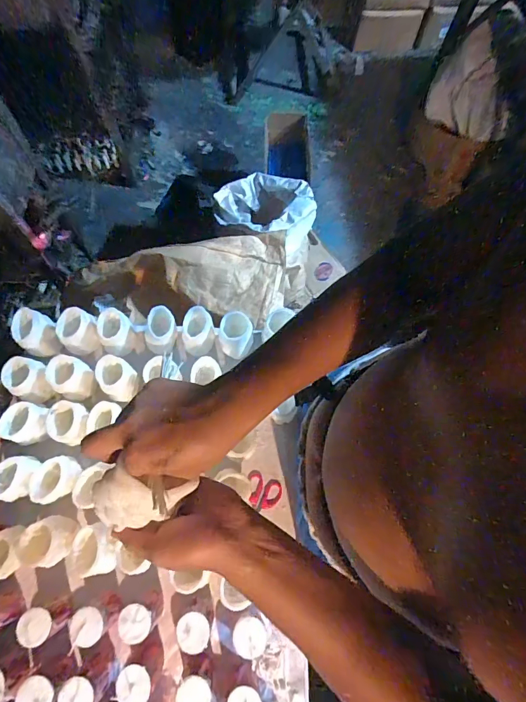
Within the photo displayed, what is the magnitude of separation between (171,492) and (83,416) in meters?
0.436

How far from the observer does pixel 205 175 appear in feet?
6.547

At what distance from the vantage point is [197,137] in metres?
1.855

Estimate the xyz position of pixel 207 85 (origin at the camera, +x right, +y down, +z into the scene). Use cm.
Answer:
(-30.2, -142.0, 194.8)

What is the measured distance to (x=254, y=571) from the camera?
0.336m

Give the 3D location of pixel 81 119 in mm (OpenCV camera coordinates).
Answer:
(-776, -987, 1520)

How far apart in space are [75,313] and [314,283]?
790 mm

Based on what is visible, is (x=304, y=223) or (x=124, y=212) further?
(x=124, y=212)

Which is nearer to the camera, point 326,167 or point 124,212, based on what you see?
point 124,212

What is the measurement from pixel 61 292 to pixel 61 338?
0.633m

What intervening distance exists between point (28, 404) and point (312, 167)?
5.492ft

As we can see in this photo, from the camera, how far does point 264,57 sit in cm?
188.8

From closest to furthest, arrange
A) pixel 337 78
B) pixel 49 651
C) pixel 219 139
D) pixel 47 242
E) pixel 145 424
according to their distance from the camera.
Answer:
pixel 145 424, pixel 49 651, pixel 47 242, pixel 219 139, pixel 337 78

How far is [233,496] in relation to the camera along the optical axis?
1.233ft

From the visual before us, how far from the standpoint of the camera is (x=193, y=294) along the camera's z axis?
0.936 metres

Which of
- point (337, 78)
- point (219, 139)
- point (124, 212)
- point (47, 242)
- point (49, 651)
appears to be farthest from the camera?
point (337, 78)

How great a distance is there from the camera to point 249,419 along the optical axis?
0.352m

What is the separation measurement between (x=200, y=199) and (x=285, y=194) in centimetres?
28.1

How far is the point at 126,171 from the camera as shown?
1744 millimetres

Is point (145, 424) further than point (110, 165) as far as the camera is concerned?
No

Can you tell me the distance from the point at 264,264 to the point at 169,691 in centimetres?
85.1

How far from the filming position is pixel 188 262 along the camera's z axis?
934mm

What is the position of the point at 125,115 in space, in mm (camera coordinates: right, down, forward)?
(-624, -1064, 1622)
